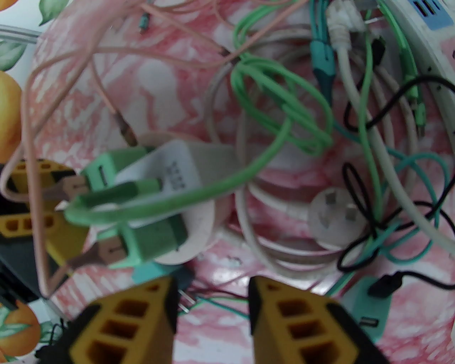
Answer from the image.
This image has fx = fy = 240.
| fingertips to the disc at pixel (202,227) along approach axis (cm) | 5.9 |
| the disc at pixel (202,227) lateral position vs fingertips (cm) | left: 0.9 |
